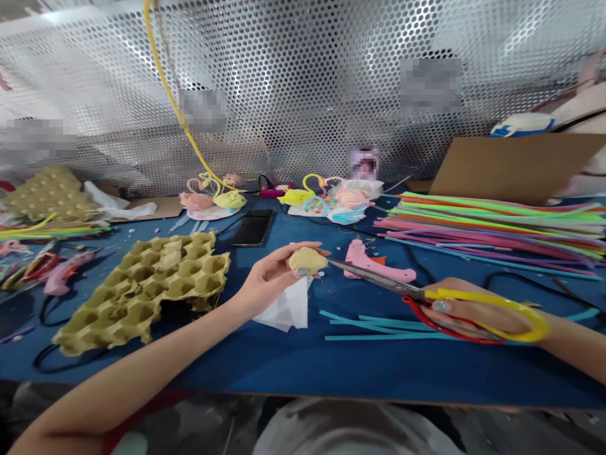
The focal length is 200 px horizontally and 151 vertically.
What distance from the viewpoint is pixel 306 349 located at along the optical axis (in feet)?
0.850

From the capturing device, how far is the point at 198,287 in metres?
0.327

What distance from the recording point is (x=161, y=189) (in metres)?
0.677

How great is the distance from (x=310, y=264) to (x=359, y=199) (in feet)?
1.025

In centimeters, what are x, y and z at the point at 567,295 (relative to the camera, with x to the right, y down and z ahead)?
(38.2, 13.0, 29.7)

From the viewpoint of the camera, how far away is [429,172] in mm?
582

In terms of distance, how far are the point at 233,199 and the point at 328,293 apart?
401mm

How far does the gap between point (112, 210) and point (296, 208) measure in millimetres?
562

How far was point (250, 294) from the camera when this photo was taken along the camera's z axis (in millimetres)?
235

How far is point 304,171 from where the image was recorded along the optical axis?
1.962 ft

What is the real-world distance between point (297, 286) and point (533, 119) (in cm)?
55.8

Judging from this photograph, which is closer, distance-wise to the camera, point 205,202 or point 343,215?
point 343,215

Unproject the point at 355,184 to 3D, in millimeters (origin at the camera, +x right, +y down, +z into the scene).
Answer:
(145, -157, 559)

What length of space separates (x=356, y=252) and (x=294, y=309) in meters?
0.168

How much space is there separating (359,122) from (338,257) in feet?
1.389

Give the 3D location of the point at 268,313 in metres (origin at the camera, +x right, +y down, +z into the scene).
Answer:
(-0.054, 0.178, 0.306)

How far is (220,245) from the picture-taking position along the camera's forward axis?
46.5 cm

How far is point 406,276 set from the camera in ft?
1.039

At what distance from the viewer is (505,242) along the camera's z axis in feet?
1.184
